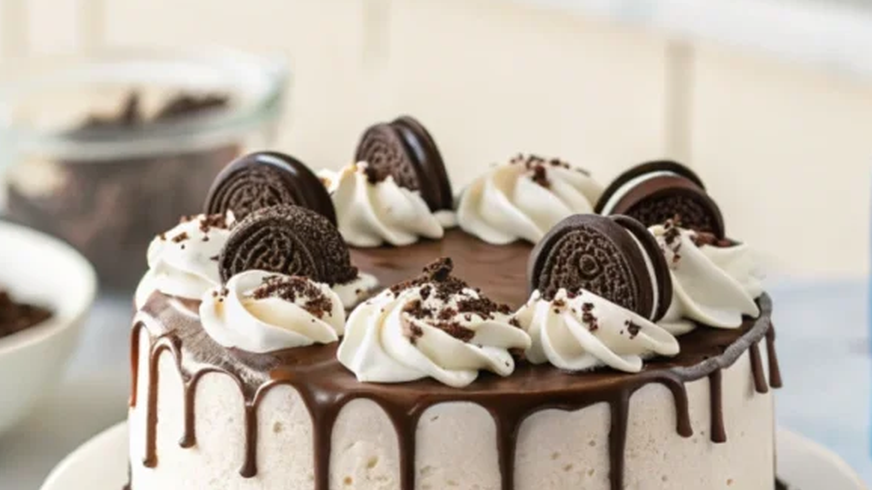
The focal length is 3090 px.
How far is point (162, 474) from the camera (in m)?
0.946
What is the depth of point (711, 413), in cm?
92.0
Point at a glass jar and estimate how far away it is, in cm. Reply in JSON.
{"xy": [91, 147], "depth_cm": 135.6}
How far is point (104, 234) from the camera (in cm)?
135.5
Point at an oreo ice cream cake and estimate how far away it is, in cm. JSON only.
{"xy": [453, 392], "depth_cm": 88.9}
